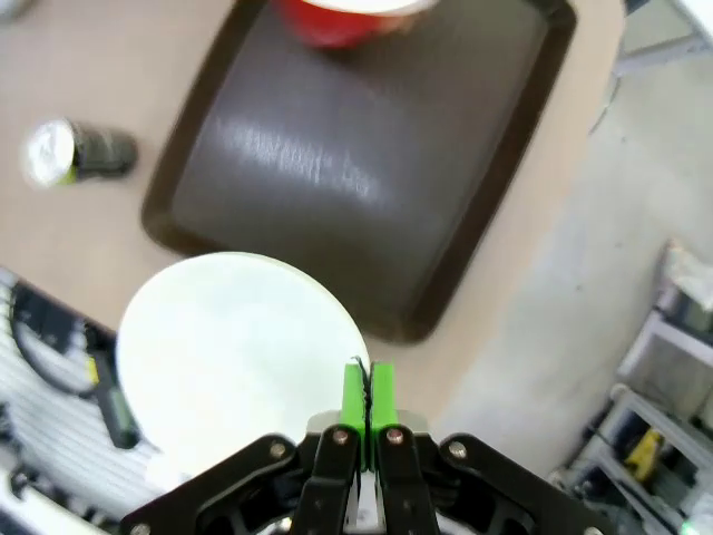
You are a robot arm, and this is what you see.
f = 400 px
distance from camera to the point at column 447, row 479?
0.095 meters from the camera.
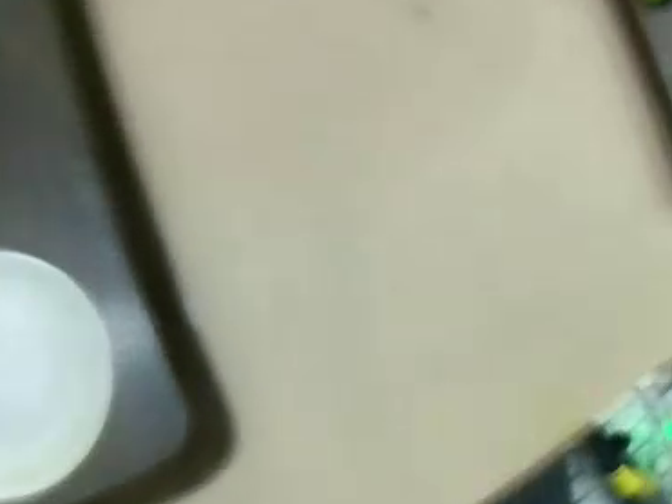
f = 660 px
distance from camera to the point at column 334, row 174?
0.422 meters from the camera.
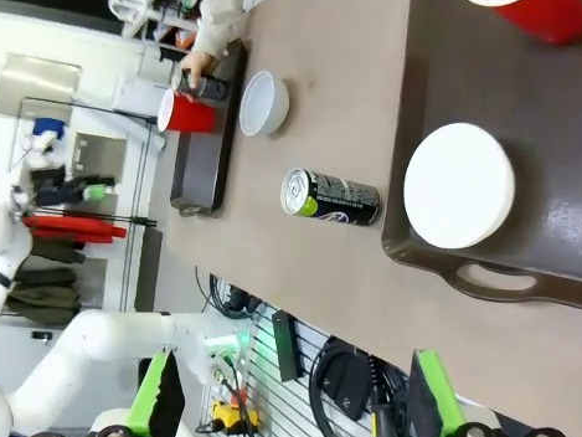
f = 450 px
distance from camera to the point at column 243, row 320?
1.061 meters from the camera.
